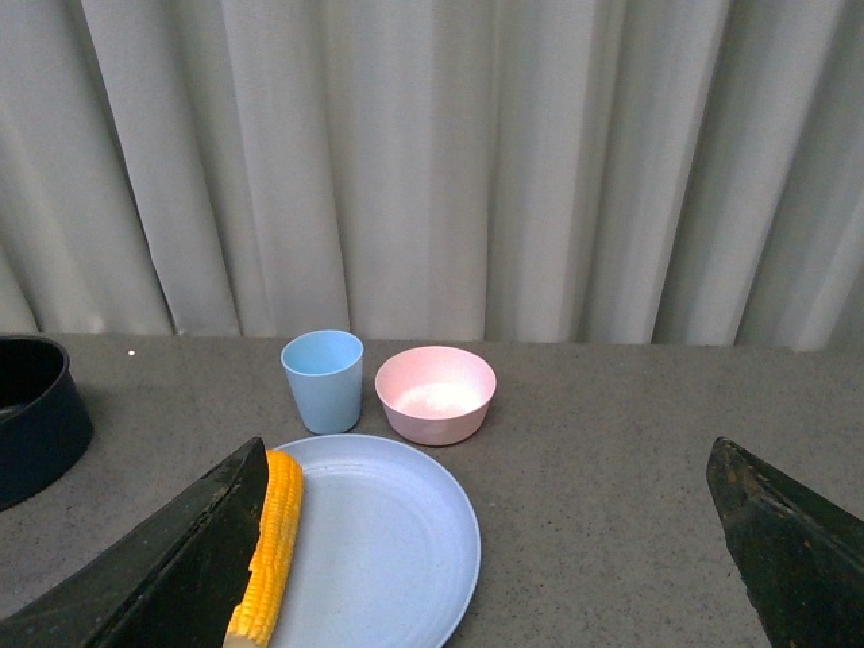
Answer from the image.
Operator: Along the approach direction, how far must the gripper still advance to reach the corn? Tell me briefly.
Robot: 120 mm ahead.
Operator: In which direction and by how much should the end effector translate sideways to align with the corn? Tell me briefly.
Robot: Something like 120 mm left.
